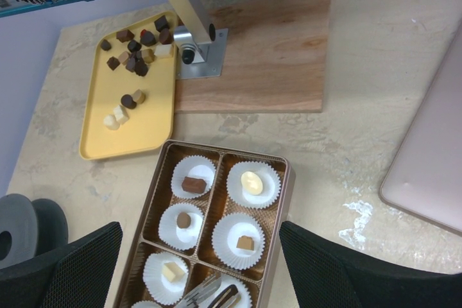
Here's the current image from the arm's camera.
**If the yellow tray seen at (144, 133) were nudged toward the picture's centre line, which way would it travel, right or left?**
Right

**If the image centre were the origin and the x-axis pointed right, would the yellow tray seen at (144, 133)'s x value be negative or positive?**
Negative

